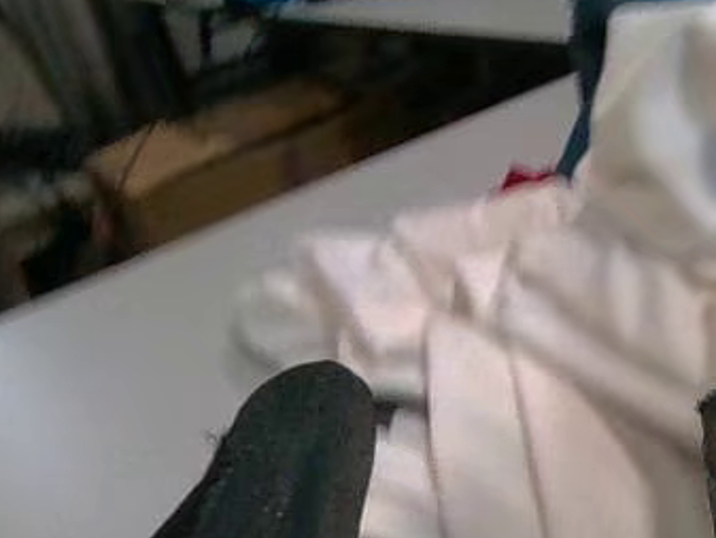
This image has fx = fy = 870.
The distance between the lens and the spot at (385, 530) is 0.248 m.
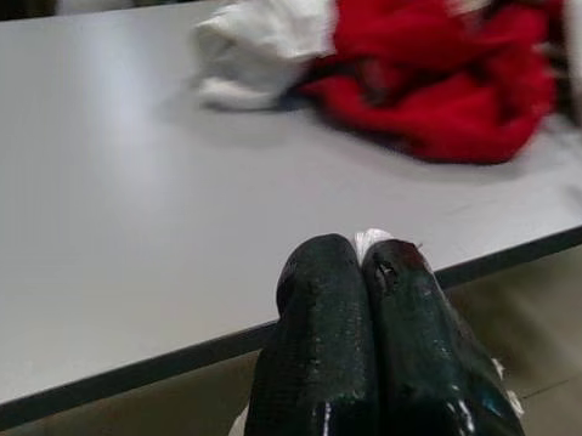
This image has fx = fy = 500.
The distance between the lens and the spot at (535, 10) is 0.391 m.
